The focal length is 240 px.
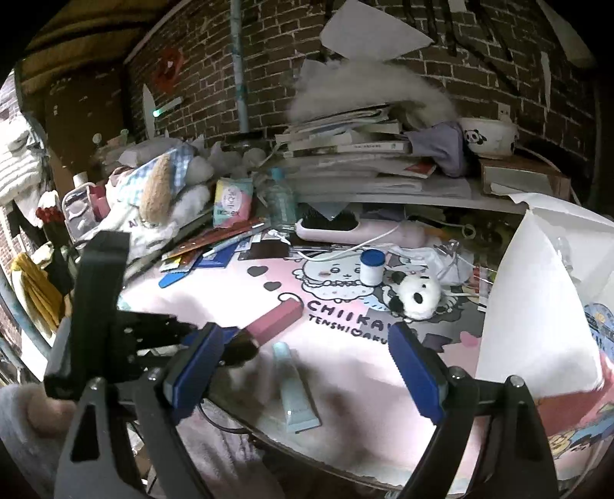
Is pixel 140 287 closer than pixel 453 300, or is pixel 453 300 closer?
pixel 453 300

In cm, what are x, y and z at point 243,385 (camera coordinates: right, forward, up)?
(-5.6, 18.0, -11.0)

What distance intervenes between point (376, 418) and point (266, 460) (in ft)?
1.883

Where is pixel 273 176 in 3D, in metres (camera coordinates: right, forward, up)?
(-0.053, 0.358, 0.134)

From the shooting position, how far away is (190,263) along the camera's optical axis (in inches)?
13.39

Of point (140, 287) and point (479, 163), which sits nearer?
point (479, 163)

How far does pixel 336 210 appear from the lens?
33.6cm

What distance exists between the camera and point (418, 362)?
7.8 centimetres

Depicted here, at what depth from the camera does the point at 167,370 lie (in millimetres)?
70

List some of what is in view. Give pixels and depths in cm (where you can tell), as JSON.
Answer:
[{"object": "pale blue tube", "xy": [296, 392], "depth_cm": 16.4}, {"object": "white paper bag", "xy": [537, 307]}, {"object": "panda bowl", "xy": [487, 136], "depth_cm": 23.4}, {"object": "pink hairbrush", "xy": [345, 230], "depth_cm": 33.9}, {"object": "brick wall", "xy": [269, 76], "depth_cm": 61.8}]

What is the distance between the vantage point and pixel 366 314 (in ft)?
0.777

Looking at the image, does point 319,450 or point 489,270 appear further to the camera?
point 489,270

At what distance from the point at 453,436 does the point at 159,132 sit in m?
1.542

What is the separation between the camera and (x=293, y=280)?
297 millimetres

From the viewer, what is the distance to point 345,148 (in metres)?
0.373

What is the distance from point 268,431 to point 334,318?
0.434ft

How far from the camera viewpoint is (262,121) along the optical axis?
2.391 feet

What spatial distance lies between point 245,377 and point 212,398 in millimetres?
37
